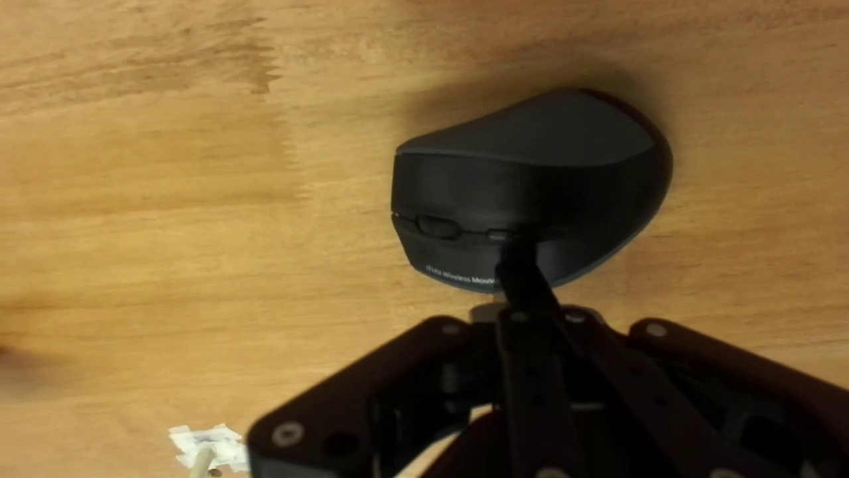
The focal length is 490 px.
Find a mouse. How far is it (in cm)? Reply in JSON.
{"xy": [457, 182], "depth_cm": 16.0}
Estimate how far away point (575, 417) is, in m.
0.091
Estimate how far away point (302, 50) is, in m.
0.170
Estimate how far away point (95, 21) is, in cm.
16.8
